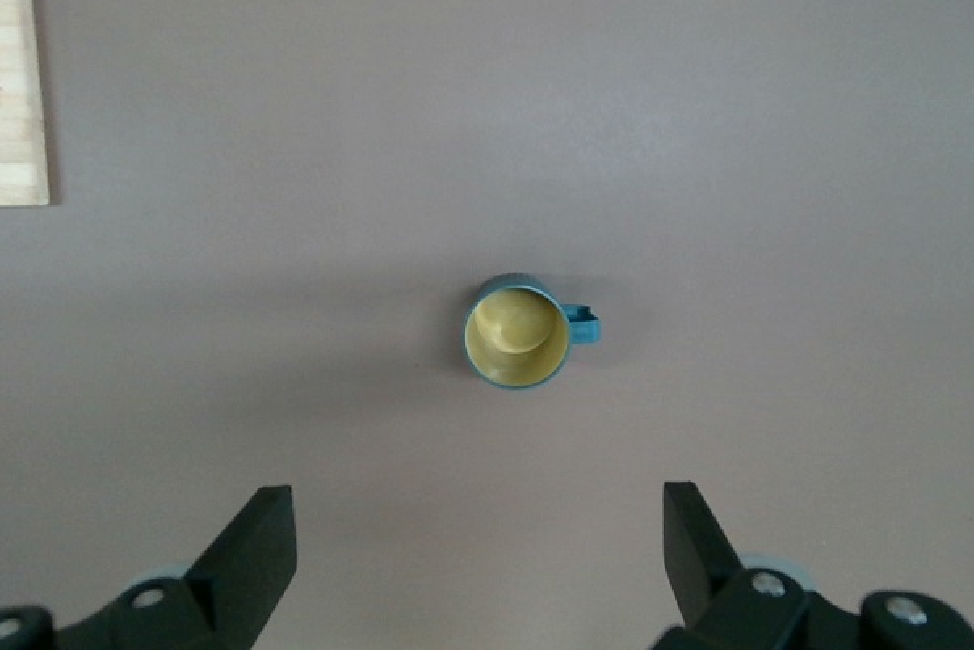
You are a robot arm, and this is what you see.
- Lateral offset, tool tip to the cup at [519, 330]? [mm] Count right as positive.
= +13
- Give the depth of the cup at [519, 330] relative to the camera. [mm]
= 564
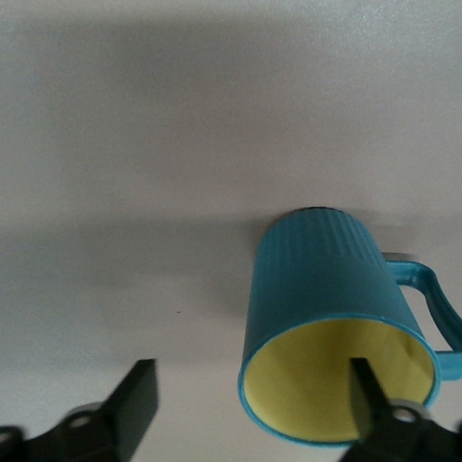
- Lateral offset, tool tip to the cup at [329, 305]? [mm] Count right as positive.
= +29
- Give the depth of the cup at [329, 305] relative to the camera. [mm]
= 132
